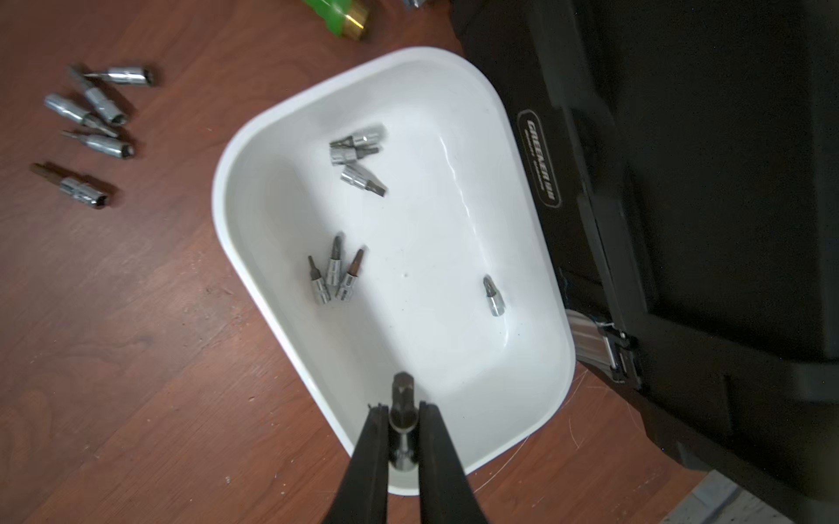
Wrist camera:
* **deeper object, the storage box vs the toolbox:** the storage box
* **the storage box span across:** 6.6 inches
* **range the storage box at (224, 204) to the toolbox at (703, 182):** 8.0 inches
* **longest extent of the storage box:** 9.9 inches
